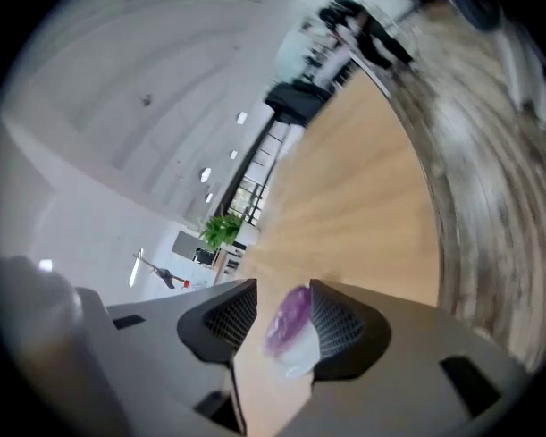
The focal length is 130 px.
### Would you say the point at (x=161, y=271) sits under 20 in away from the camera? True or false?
False

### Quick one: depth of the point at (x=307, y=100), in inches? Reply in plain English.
It's roughly 39.0 in from the lens.

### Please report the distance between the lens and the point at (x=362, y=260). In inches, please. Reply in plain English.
I'd estimate 5.9 in.

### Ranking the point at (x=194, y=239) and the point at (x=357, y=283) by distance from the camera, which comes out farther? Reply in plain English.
Farther: the point at (x=194, y=239)

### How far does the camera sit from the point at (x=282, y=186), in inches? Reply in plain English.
I'd say 24.5 in.

